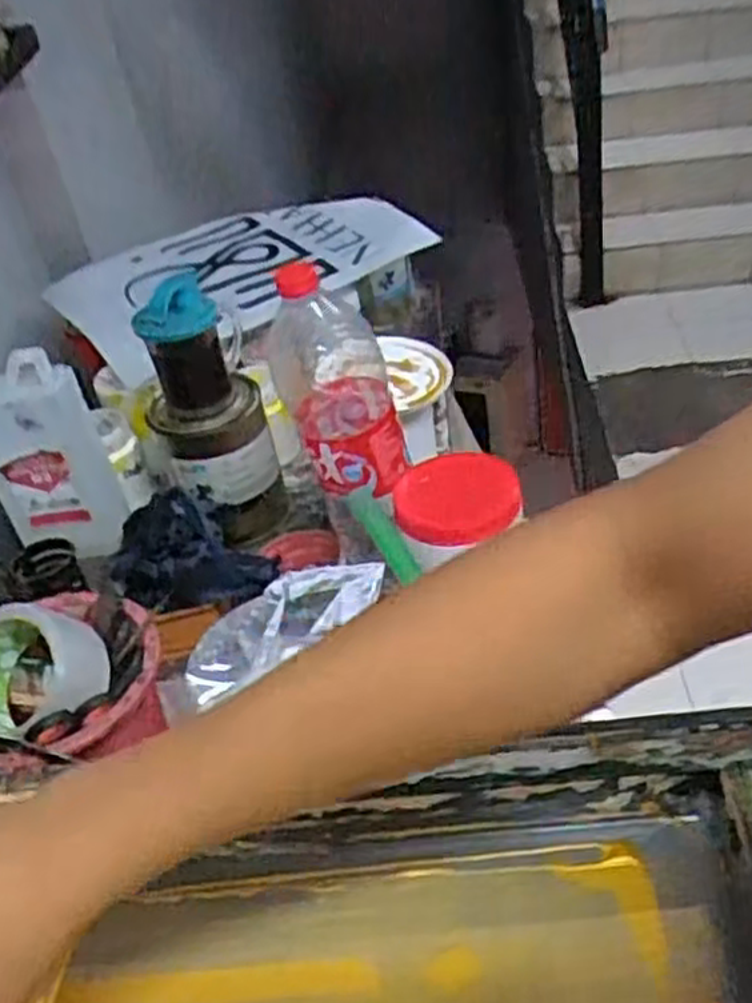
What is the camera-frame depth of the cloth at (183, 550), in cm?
77.9
